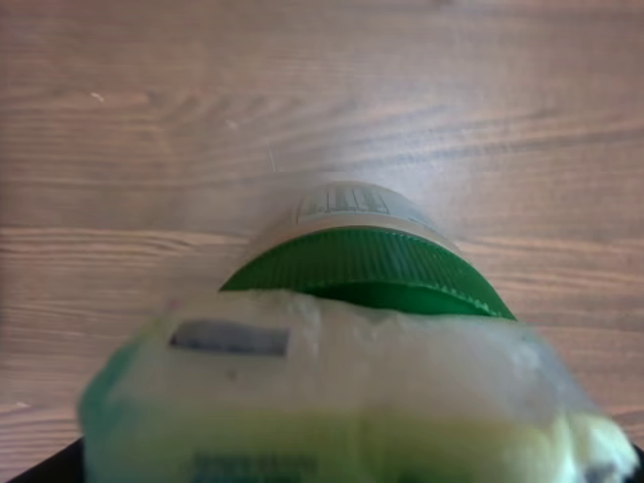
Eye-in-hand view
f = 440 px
the camera and the point at <106, 36> more than 25cm apart?
[1] No
[2] Yes
2
Check whether the distance from the camera to the point at <216, 278> is below 20cm.
[1] Yes
[2] No
2
Give the depth of the point at <464, 244> relative to the camera.
[1] 181.5cm
[2] 85.2cm
[3] 40.0cm
3
In this picture, how far from the camera is the point at <345, 171>?
[1] 39.9cm
[2] 59.2cm
1
The point at <603, 295> is how far from the camera?
[1] 40.1cm
[2] 20.7cm
1
